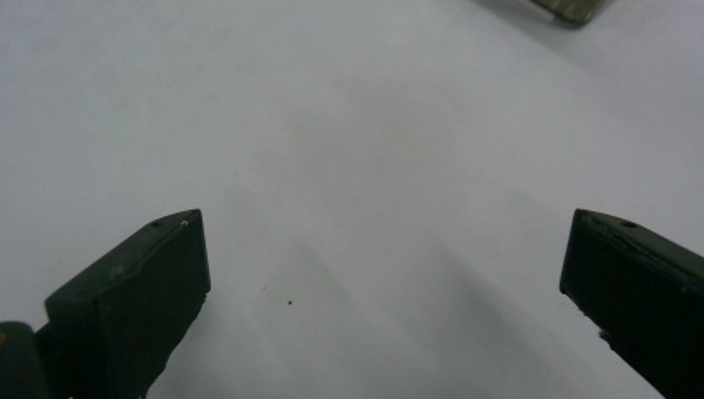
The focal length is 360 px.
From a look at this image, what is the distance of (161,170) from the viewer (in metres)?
0.13

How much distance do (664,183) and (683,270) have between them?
4.35 inches

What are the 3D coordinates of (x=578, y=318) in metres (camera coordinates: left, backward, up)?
(-0.076, -0.119, -0.040)

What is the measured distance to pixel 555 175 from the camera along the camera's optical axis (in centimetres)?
14.3

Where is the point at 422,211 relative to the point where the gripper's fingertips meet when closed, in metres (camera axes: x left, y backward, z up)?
(-0.017, -0.020, 0.002)

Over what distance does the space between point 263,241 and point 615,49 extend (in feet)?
0.63

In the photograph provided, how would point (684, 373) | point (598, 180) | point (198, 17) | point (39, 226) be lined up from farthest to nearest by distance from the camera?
point (198, 17) > point (598, 180) > point (39, 226) > point (684, 373)

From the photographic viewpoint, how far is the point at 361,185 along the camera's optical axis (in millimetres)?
135

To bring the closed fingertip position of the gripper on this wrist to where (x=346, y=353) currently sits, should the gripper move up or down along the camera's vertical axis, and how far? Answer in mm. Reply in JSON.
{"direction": "down", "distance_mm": 40}

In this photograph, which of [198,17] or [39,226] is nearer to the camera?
[39,226]

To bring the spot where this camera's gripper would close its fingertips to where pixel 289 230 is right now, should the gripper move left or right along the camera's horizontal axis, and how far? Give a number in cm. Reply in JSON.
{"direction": "left", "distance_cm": 3.0}

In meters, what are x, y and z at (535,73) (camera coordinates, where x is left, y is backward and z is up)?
(-0.085, -0.166, 0.058)

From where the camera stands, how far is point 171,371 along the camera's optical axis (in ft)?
0.34

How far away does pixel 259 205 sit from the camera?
128 mm

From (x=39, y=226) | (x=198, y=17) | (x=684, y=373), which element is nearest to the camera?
(x=684, y=373)

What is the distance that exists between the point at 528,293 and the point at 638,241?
5.7 centimetres

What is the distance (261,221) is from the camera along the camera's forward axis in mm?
126

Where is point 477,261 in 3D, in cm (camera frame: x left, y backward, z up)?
(-4.4, -12.5, -2.2)

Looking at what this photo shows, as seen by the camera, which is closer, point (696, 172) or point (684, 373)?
point (684, 373)

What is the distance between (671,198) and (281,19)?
18.3 centimetres

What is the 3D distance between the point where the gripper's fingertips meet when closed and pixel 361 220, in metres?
0.02

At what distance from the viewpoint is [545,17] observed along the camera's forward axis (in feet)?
0.60

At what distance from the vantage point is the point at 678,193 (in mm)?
144

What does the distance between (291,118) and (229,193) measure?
0.04 m

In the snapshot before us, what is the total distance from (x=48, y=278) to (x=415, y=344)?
117 millimetres

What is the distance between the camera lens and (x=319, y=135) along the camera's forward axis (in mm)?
143

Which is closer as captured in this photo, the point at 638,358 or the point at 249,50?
the point at 638,358
